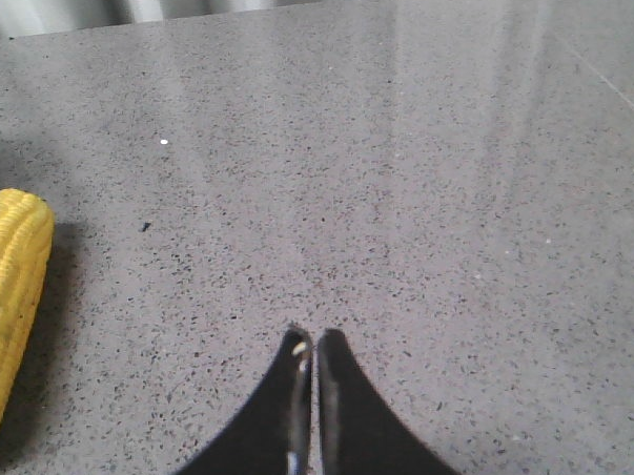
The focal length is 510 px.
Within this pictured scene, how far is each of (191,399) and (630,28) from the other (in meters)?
0.509

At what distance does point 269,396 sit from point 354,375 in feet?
0.051

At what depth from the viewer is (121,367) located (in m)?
0.252

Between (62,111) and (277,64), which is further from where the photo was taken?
(277,64)

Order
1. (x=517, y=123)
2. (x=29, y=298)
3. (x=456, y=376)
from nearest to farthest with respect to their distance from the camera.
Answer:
(x=456, y=376) → (x=29, y=298) → (x=517, y=123)

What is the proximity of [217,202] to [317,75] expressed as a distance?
18.3cm

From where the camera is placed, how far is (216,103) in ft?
1.423

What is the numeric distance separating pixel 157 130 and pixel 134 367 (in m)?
0.218

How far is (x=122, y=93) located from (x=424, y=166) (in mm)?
280

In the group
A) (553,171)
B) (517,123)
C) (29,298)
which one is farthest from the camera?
(517,123)

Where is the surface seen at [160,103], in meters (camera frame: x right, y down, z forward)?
(-0.134, -0.115, 0.439)

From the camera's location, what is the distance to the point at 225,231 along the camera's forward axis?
31.7 cm

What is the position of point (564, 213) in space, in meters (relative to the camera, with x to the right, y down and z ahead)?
(0.147, -0.014, 0.309)

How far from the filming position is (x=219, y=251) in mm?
305

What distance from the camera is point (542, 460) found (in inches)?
8.20

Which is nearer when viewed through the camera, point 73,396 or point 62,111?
point 73,396

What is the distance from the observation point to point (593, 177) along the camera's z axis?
1.088 ft

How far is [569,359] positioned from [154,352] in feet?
0.645

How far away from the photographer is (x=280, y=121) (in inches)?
15.99

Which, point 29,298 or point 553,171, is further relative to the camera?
point 553,171

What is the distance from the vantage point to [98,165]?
378mm

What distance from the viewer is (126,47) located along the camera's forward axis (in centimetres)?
52.7

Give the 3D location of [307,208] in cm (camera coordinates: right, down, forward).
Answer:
(-0.6, -1.9, 32.8)
